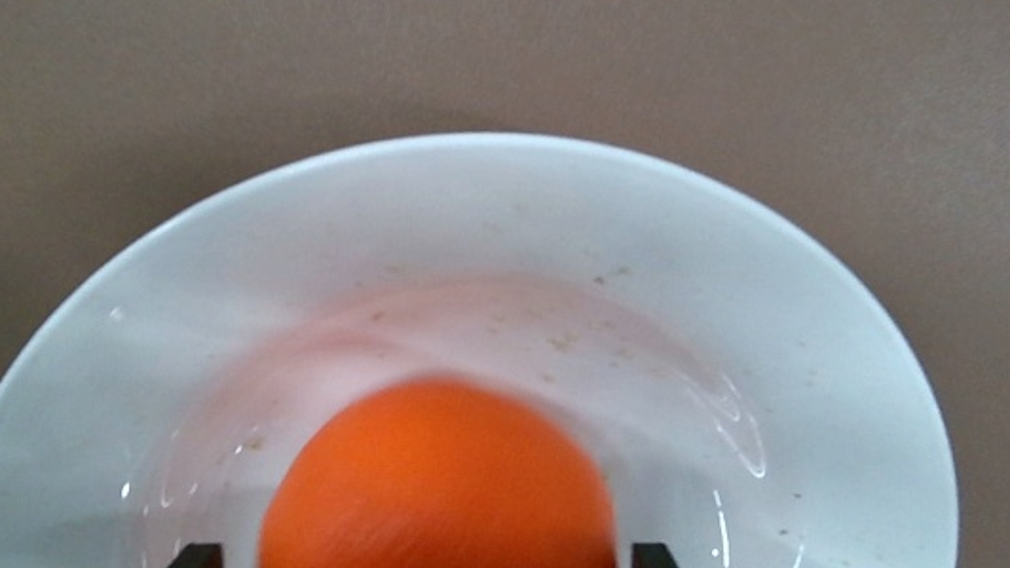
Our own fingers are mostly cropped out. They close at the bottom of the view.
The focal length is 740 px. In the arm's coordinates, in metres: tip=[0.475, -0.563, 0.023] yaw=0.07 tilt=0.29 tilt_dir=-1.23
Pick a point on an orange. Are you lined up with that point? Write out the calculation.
Orange: at (433, 536)
Where the gripper would land: (428, 564)
Error right in the image ~ 0.001 m
Error up in the image ~ 0.030 m
Image right, in the arm's axes = (cos(yaw), sin(yaw)) = (cos(0.07), sin(0.07)) = (0.998, 0.070)
Image up, in the arm's axes = (-sin(yaw), cos(yaw)) = (-0.070, 0.998)
Move = error right * image right + error up * image up = 0.001 * (0.998, 0.070) + 0.030 * (-0.070, 0.998) = (-0.001, 0.030) m
Goal = tip + move = (0.475, -0.563) + (-0.001, 0.030) = (0.474, -0.533) m
Length of the move = sqrt((-0.001)**2 + 0.030**2) = 0.030 m
Lined up (within 0.02 m)? 0.030 >= 0.02, so no
